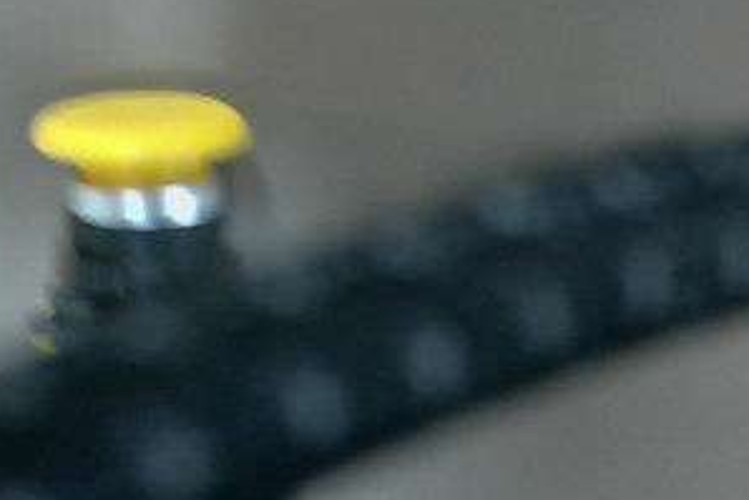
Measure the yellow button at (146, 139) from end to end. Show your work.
Physical span ~ 4.0 cm
Endpoints: (33, 139), (250, 139)
Apparent span = 250 - 33 = 217 px
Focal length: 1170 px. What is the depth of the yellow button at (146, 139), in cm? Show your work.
Depth = focal length * physical span / apparent span = 1170 * 4.0 / 217 = 21.6 cm
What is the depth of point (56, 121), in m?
0.211
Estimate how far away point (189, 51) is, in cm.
23.4
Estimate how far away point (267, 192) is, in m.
0.238
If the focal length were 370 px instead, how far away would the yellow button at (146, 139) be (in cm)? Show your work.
Depth = focal length * physical span / apparent span = 370 * 4.0 / 217 = 6.8 cm
